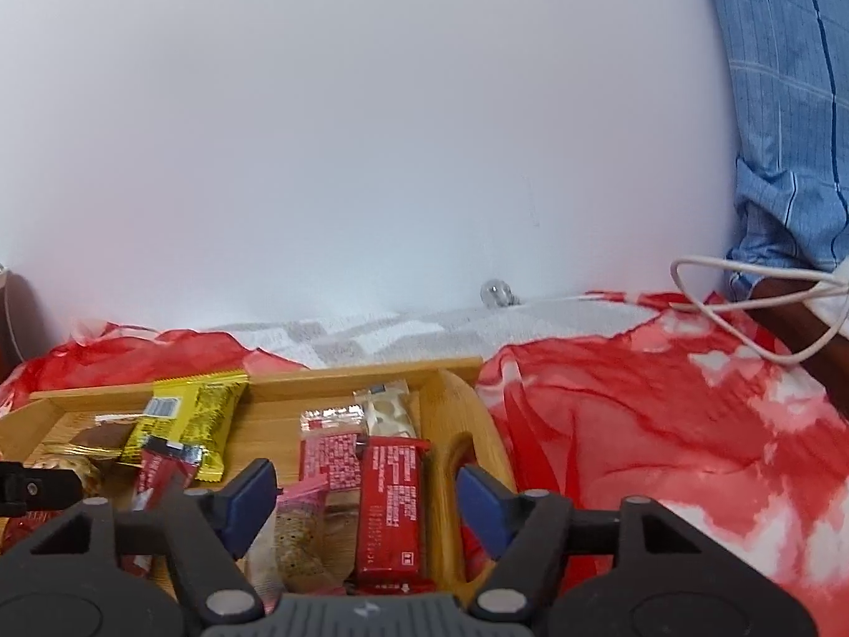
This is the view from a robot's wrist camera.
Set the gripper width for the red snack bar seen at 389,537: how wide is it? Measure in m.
My estimate is 0.025 m.
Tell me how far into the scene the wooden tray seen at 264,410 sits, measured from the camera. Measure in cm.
30.1 cm, roughly.
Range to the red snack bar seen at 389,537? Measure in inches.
7.0 in or so.
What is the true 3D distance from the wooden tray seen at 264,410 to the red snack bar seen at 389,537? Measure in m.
roughly 0.150 m
